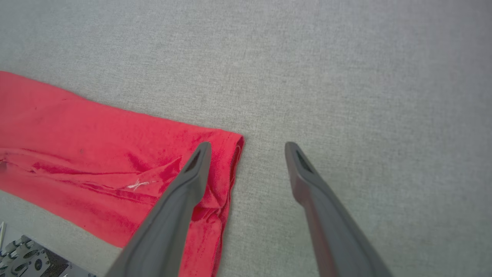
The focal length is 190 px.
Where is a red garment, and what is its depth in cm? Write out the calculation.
Location: (94, 157)
Edges: (92, 233), (124, 110)
Span in the image = sqrt((124 - 92)^2 + (233 - 110)^2) = 127 px
Actual span ≈ 12.6 cm
Distance from the camera = focal length * actual span / span in the image = 190 * 12.6 / 127 = 18.9 cm
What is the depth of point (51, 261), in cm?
42.3
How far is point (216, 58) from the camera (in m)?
0.201
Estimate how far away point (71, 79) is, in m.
0.232
